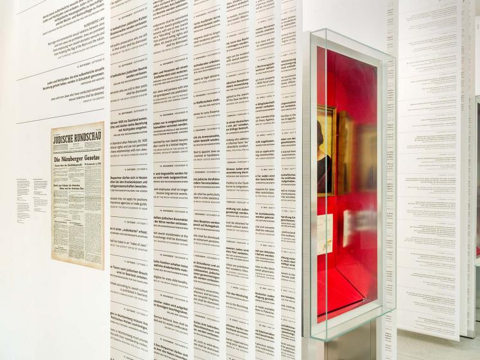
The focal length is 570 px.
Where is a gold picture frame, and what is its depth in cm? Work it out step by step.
Position in the image: (327, 149)
Edge pixels: (327, 106), (327, 196)
Span in pixels = 196 - 106 = 90 px
Physical span ~ 37.6 cm
Distance from the camera = focal length * physical span / span in pixels = 570 * 37.6 / 90 = 238.1 cm
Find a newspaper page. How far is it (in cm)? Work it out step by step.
Position in the image: (78, 195)
Edge pixels: (77, 126), (78, 264)
Span in pixels = sqrt((78 - 77)**2 + (264 - 126)**2) = 138 px
Physical span ~ 45.7 cm
Distance from the camera = focal length * physical span / span in pixels = 570 * 45.7 / 138 = 188.8 cm
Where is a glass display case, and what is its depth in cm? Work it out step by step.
Position in the image: (349, 183)
Edge pixels: (341, 334), (349, 39)
Span in pixels = sqrt((349 - 341)**2 + (334 - 39)**2) = 295 px
Physical span ~ 130.9 cm
Distance from the camera = focal length * physical span / span in pixels = 570 * 130.9 / 295 = 252.9 cm
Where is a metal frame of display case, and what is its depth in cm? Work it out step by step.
Position in the image: (310, 190)
Edge pixels: (336, 337), (339, 34)
Span in pixels = sqrt((339 - 336)**2 + (337 - 34)**2) = 303 px
Physical span ~ 125.4 cm
Distance from the camera = focal length * physical span / span in pixels = 570 * 125.4 / 303 = 235.9 cm
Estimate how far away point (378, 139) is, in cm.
278.6
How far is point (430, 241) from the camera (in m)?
3.167
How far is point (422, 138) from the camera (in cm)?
302.6
